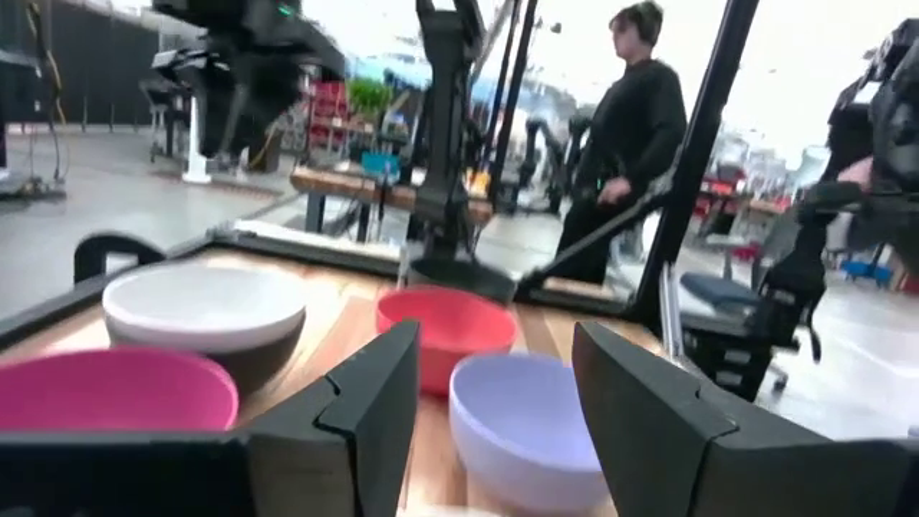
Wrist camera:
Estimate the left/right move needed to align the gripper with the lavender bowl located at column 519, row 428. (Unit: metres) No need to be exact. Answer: 0.04 right
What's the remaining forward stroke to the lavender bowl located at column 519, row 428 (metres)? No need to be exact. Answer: 0.23
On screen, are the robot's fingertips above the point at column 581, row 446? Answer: yes
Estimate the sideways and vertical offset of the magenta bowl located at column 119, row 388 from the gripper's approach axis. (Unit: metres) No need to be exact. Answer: 0.24 left, then 0.13 down
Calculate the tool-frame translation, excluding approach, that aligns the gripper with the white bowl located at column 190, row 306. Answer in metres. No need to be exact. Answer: 0.27 left, then 0.13 down
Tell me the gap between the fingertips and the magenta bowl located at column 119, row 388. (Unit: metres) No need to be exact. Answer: 0.32
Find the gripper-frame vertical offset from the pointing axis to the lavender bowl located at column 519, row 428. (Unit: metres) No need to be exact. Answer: 0.21 down
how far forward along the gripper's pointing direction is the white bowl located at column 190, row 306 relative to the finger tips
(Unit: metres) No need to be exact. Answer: 0.30
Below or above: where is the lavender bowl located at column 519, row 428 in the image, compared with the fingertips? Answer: below
